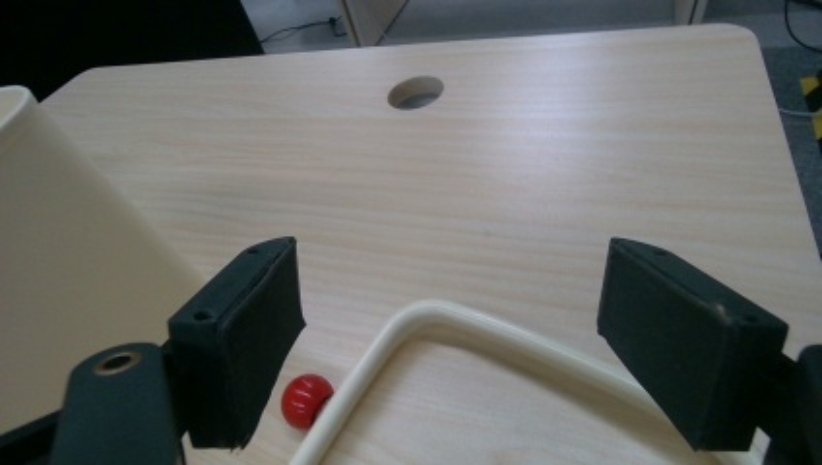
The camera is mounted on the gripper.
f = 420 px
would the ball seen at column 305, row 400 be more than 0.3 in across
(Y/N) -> Y
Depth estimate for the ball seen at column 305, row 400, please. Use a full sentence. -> The estimated depth of the ball seen at column 305, row 400 from the camera is 19.5 cm.
